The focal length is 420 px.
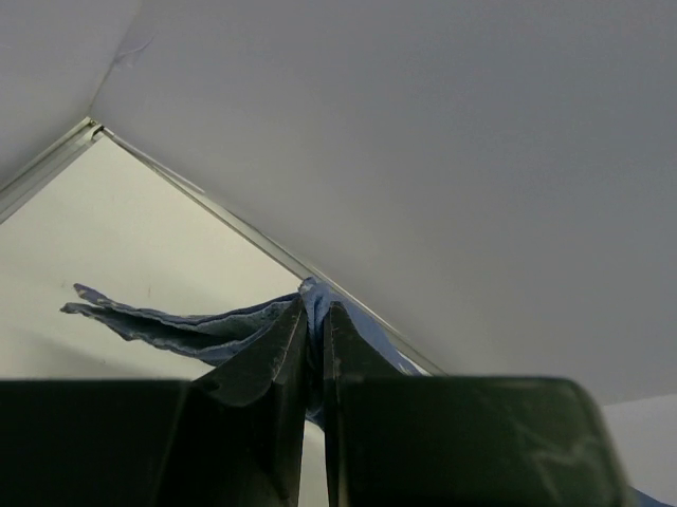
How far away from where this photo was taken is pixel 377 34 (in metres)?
0.496

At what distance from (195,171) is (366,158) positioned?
0.303 metres

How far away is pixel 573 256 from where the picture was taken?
0.673 meters

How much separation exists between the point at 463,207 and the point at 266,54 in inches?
14.44

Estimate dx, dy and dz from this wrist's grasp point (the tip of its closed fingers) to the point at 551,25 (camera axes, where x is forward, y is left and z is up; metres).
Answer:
(0.303, -0.247, 0.277)

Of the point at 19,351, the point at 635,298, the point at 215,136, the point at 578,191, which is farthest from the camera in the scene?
the point at 635,298

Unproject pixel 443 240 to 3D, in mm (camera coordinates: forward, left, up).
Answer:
(709, -188, 35)

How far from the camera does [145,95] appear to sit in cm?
62.6

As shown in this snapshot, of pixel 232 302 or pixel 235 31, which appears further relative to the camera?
pixel 232 302

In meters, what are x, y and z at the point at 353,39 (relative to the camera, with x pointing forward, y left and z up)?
(0.507, -0.024, 0.273)

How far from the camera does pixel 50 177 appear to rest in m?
0.587

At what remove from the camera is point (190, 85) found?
0.598 meters

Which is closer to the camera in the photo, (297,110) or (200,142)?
(297,110)

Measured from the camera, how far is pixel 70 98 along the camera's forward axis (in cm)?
55.6

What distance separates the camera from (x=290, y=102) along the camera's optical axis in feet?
1.923

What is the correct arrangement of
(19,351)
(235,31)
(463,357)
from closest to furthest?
(19,351)
(235,31)
(463,357)

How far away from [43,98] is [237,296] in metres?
0.378

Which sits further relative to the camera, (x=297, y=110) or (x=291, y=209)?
(x=291, y=209)

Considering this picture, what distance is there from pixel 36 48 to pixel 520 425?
53.0 cm

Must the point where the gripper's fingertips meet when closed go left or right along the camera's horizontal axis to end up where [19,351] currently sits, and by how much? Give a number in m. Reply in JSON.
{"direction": "left", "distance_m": 0.358}

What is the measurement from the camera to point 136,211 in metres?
0.643

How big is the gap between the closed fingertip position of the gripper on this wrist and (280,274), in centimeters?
64.2

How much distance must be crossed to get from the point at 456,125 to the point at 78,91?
0.521 metres

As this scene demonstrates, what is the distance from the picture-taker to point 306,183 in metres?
0.683

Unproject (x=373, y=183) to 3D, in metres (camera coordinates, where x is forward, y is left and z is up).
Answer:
(0.655, -0.063, 0.122)

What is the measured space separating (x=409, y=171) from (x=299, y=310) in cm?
53.4

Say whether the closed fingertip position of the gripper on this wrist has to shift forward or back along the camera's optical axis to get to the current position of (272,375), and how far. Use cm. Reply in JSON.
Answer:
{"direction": "back", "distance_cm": 6.9}
